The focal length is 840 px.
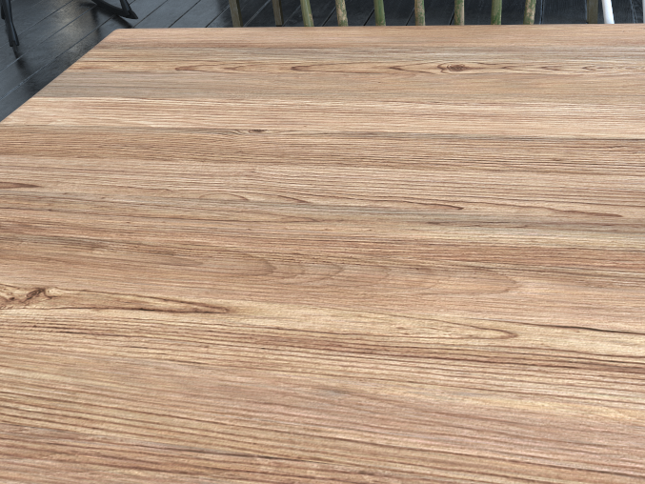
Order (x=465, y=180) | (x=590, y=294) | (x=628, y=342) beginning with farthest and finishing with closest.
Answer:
1. (x=465, y=180)
2. (x=590, y=294)
3. (x=628, y=342)

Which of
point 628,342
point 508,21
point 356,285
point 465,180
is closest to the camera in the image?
point 628,342

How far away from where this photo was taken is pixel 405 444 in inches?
24.4

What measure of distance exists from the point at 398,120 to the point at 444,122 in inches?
2.3

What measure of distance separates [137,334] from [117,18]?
324 cm

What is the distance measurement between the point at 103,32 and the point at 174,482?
326cm

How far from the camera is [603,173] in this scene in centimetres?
88

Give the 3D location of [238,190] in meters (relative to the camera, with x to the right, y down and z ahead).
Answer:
(-0.09, -0.06, 0.94)

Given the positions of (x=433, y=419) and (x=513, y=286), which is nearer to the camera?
(x=433, y=419)

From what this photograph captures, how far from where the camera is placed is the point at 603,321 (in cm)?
70

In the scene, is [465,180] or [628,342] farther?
[465,180]

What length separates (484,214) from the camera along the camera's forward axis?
2.76ft

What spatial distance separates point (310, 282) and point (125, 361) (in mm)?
173

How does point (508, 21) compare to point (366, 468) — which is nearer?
point (366, 468)

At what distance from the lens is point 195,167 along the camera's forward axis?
100 centimetres

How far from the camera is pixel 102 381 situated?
71 cm

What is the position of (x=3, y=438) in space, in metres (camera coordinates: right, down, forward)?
(-0.24, 0.14, 0.68)

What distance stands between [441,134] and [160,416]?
1.59 ft

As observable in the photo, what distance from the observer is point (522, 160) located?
0.92m

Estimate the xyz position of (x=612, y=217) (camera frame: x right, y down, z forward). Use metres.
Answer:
(0.28, -0.02, 0.81)

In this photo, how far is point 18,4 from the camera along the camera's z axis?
13.4 feet

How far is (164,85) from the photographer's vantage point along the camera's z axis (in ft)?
3.95

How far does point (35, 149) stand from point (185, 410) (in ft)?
1.79
